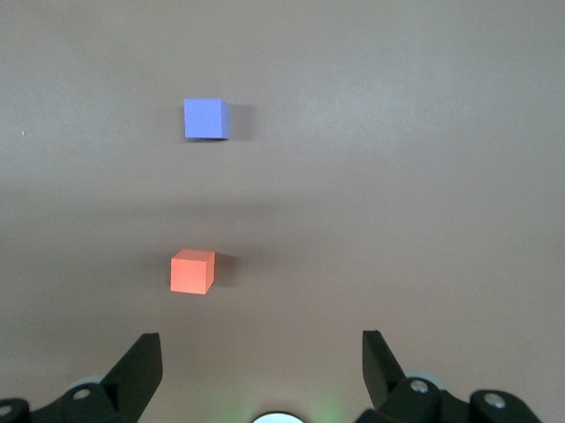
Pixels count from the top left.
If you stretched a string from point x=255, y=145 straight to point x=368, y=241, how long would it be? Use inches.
10.5 in
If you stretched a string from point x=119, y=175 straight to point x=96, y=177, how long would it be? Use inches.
1.7 in
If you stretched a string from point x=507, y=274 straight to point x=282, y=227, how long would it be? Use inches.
16.5 in
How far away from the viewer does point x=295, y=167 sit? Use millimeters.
606 mm
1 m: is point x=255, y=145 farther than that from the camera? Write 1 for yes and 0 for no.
0
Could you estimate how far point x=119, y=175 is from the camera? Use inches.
24.6 in
